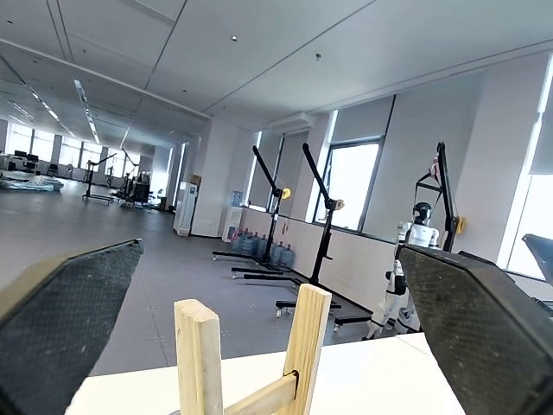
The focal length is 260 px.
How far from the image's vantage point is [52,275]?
0.196ft

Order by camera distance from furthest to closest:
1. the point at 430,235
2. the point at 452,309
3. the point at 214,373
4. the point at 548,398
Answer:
the point at 430,235 > the point at 214,373 > the point at 452,309 > the point at 548,398

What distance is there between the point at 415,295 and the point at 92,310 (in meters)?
0.098

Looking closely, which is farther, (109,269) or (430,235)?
(430,235)

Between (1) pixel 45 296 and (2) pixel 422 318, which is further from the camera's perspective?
(2) pixel 422 318

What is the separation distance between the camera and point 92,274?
73 millimetres

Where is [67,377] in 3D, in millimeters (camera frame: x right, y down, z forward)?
(-50, 36, 62)

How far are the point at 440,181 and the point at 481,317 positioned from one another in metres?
2.223

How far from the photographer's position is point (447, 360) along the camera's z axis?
7.3cm

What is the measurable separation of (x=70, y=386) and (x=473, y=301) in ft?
0.331

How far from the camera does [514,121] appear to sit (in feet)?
6.754

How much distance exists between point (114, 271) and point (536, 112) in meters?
2.875

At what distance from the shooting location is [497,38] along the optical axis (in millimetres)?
1990

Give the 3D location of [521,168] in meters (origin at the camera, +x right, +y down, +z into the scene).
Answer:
(1.868, -0.443, 1.996)

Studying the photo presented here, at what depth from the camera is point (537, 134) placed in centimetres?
196.6

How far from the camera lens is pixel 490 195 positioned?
214.4 centimetres

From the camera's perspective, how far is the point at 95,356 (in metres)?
0.076

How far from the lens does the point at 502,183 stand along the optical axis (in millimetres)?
2087

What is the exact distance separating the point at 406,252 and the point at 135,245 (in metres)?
0.100

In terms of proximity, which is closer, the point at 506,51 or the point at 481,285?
the point at 481,285

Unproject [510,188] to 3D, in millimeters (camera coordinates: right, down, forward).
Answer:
(1820, -298, 2043)

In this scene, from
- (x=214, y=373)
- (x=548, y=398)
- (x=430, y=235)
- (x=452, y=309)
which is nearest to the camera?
(x=548, y=398)

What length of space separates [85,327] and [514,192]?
8.951ft
